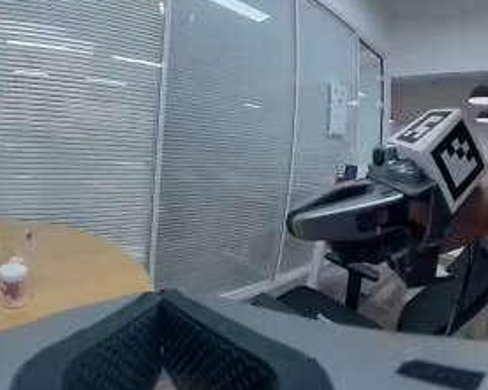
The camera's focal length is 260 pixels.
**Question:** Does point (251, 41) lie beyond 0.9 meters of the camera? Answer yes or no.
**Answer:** Yes

